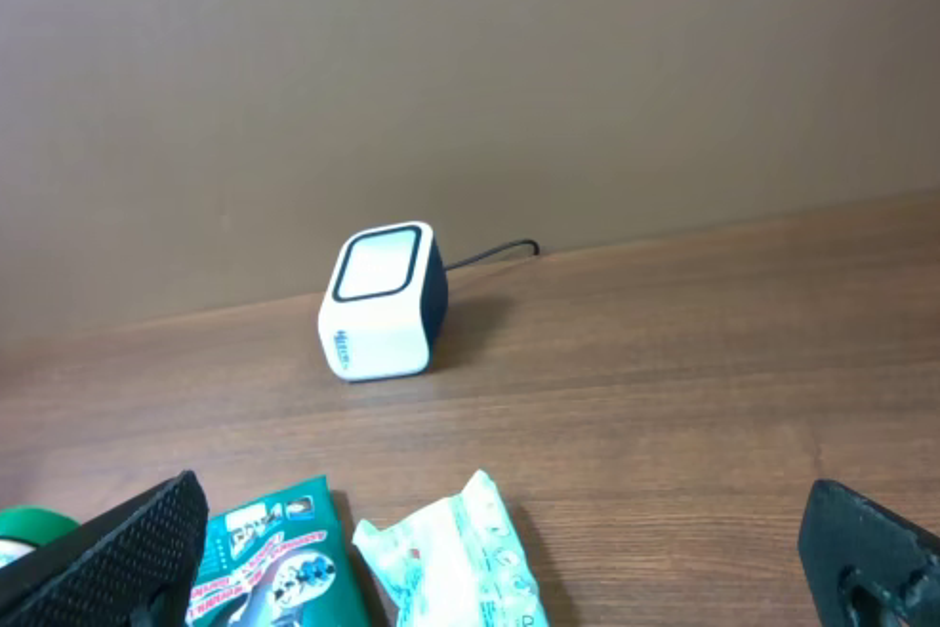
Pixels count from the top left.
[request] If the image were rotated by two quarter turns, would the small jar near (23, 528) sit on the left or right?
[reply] right
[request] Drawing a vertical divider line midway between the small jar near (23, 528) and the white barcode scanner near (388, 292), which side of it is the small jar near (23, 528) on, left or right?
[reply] left
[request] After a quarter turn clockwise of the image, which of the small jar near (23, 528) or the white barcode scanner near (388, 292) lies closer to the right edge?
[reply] the white barcode scanner
